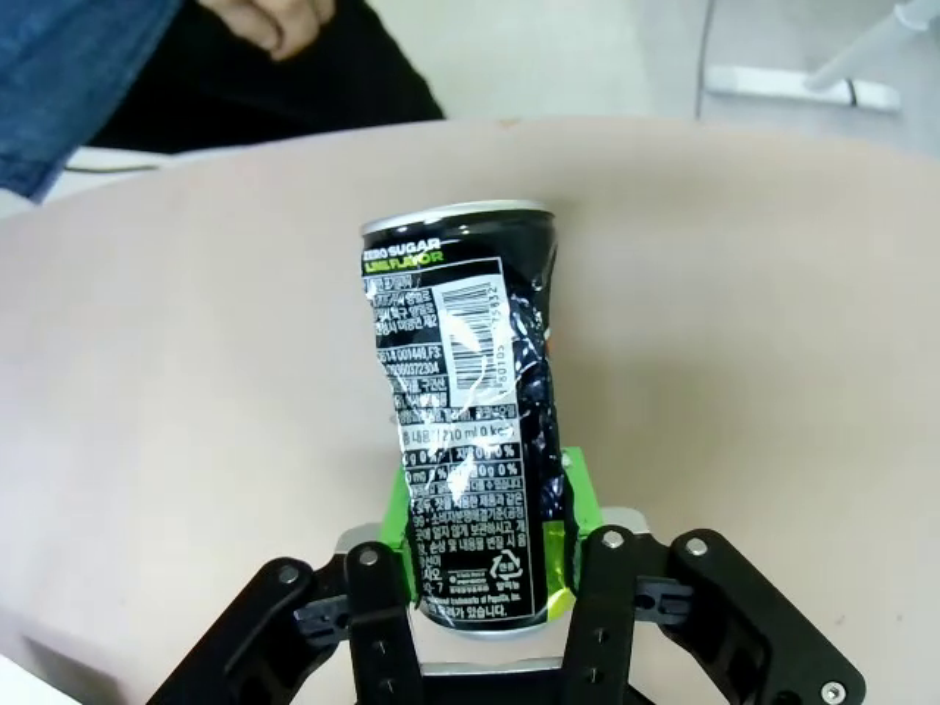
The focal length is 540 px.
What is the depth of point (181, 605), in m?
0.213
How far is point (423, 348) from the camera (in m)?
0.123
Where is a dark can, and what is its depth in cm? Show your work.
Pixel: (456, 275)
Edges: (398, 421), (554, 412)
Size in pixels = √((554 − 398)² + (421 − 412)²) = 156 px
True size ≈ 3.7 cm
Depth = focal length × true size ÷ size in pixels = 540 × 3.7 ÷ 156 = 12.8 cm
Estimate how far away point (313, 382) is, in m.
0.180
